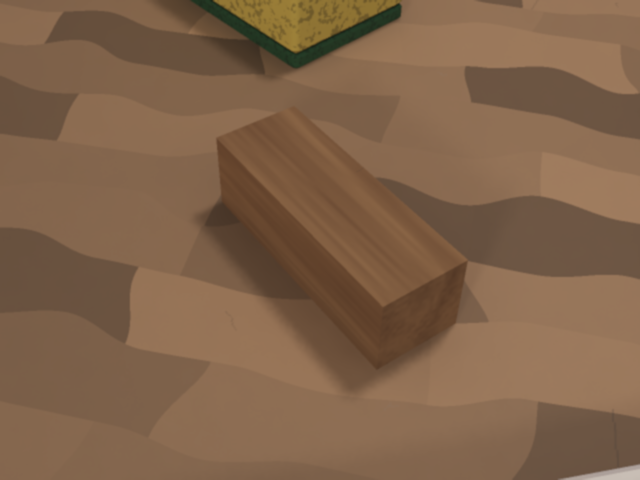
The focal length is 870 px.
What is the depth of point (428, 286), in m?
0.214
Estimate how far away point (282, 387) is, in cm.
22.0
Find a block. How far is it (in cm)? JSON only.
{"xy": [341, 235], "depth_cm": 22.3}
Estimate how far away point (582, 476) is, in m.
0.189
